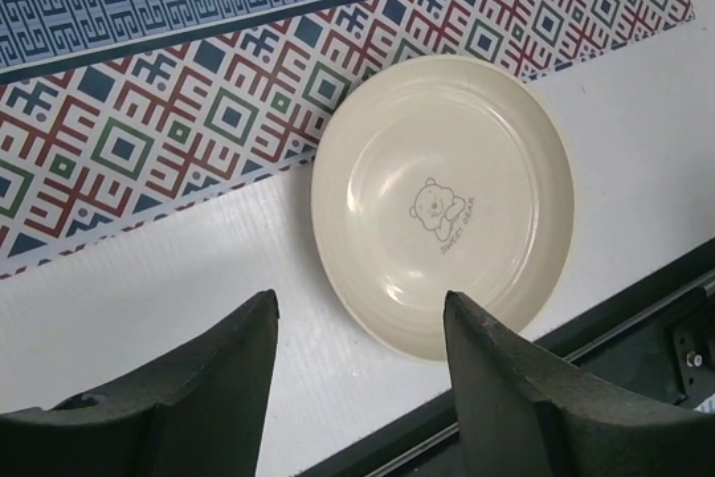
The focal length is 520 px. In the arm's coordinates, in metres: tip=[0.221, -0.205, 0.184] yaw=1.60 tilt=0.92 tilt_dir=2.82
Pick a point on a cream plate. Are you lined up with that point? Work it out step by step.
Cream plate: at (444, 208)
Spot straight below the gripper: (245, 258)
Offset right in the picture ≈ 0.137 m
Offset up in the picture ≈ 0.030 m
Picture right, in the arm's axes = (cos(yaw), sin(yaw)) = (cos(1.60), sin(1.60)) = (-0.029, 1.000)
Picture up, in the arm's axes = (-sin(yaw), cos(yaw)) = (-1.000, -0.029)
Move = offset right * picture right + offset up * picture up = 0.137 * (-0.029, 1.000) + 0.030 * (-1.000, -0.029) = (-0.034, 0.136) m
New position = tip + move = (0.221, -0.205) + (-0.034, 0.136) = (0.187, -0.069) m
Distance to move = sqrt((-0.034)^2 + 0.136^2) = 0.140 m
Lined up (within 0.02 m)? 0.140 >= 0.02, so no
